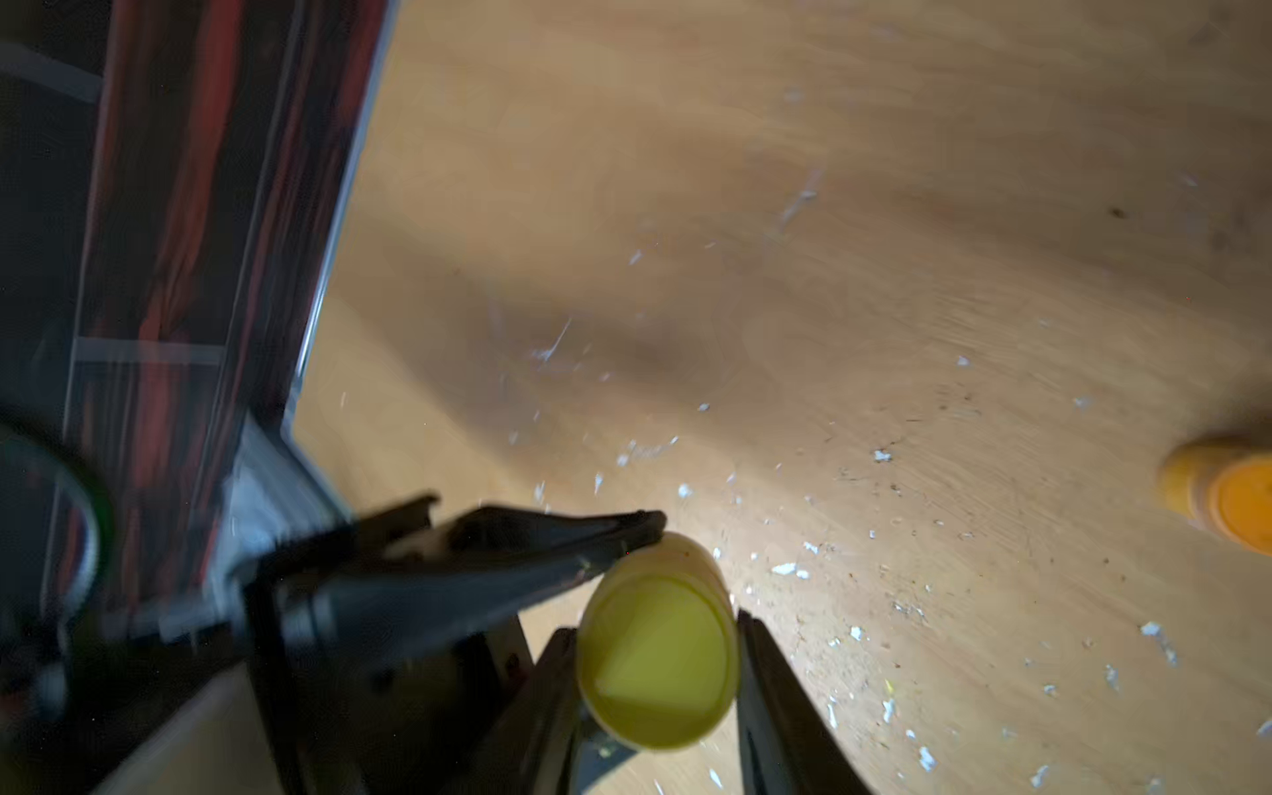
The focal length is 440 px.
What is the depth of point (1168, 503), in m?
0.18
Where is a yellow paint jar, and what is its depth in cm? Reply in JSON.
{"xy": [660, 658], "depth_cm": 8.4}
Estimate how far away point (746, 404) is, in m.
0.27
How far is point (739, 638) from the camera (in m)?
0.09
